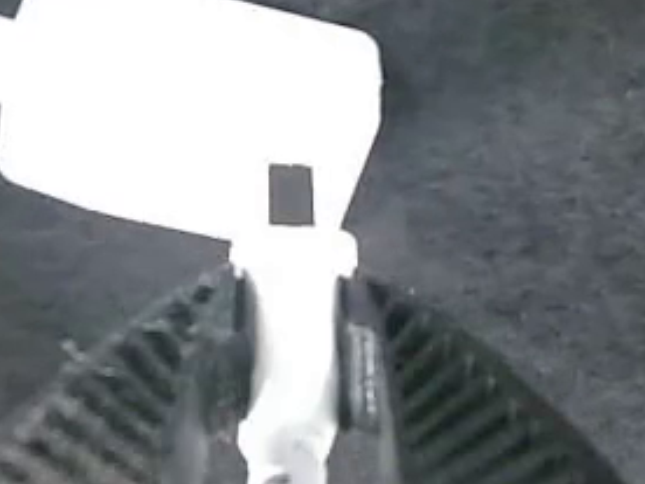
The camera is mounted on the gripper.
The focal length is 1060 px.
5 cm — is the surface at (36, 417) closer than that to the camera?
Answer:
no
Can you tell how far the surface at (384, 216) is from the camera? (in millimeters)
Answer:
around 173 mm
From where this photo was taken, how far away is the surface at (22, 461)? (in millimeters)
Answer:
around 97 mm
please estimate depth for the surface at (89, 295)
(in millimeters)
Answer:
around 187 mm
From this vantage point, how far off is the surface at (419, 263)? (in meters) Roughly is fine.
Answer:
around 0.18 m
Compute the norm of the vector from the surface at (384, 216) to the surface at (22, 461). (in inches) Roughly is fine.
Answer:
around 3 in
